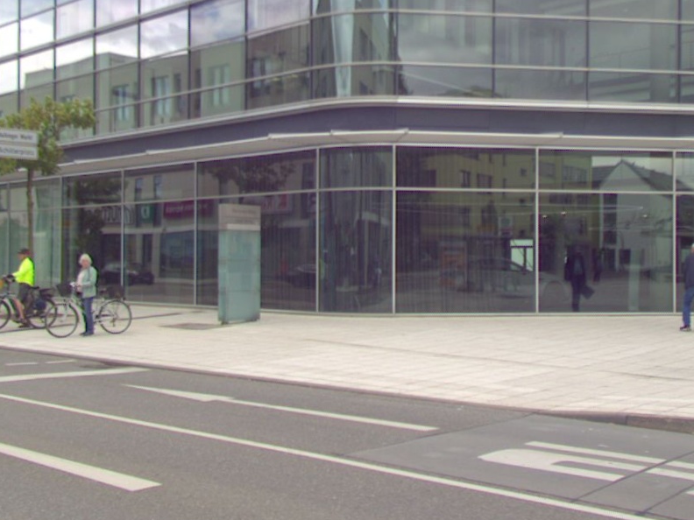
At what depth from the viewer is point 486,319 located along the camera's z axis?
69.2 feet

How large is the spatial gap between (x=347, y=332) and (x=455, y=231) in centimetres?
6106

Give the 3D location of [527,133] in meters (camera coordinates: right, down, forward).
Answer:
(4.46, -3.06, 21.57)

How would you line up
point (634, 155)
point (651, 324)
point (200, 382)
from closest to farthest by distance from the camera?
point (200, 382), point (651, 324), point (634, 155)

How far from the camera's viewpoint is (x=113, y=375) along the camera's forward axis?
1258 cm

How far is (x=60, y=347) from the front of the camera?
16.7 metres

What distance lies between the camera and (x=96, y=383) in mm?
11629

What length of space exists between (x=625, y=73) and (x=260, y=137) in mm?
9413

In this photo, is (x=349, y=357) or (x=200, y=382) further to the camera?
(x=349, y=357)

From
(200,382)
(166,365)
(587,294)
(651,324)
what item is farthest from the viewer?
(587,294)

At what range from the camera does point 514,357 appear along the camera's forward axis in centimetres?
1477

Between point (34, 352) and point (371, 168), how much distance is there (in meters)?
9.14

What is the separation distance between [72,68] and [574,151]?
57.2 ft

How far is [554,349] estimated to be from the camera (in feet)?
51.7

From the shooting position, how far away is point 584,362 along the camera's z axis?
1402cm

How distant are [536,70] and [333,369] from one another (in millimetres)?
11508

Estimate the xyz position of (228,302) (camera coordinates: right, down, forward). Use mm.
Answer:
(-2722, 934, 20054)

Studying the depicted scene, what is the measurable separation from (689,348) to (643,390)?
5876 mm

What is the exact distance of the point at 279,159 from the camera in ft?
79.1

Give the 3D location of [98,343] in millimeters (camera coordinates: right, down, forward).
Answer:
(-4855, 1585, 17127)

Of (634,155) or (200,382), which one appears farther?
(634,155)

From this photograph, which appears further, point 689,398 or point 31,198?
point 31,198

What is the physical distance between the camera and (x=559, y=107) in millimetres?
21341
